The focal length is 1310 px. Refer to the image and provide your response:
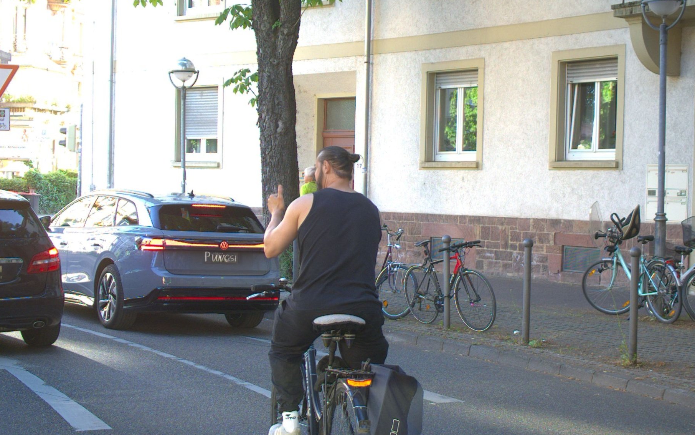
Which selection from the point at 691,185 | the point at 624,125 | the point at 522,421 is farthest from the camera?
the point at 624,125

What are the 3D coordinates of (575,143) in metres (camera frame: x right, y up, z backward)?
(3.51, 1.14, -20.28)

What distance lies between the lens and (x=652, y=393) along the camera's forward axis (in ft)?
34.6

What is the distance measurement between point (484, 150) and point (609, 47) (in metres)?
6.92

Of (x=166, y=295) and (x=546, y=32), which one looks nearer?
(x=166, y=295)

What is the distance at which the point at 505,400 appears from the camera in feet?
33.2

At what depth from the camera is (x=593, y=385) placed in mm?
11297

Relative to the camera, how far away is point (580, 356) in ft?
40.6

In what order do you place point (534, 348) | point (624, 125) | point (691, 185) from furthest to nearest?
point (624, 125)
point (691, 185)
point (534, 348)

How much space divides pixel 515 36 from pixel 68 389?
1281 cm

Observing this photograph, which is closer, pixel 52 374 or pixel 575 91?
pixel 52 374

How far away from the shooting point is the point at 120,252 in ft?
46.8

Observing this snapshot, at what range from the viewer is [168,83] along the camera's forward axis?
27660 mm

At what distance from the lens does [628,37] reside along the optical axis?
19.3 meters

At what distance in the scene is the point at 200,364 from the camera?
11.7 metres

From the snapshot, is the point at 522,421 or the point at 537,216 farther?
the point at 537,216

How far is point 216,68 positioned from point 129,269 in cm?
1313

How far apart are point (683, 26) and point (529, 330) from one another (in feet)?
19.2

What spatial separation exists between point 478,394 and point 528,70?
1143 centimetres

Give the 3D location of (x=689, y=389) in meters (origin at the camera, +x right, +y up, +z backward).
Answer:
(2.72, -1.36, -10.48)

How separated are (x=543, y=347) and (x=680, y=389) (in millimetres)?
2480

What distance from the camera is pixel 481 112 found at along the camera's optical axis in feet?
85.8

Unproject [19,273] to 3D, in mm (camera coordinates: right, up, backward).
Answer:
(-2951, -503, -11827)
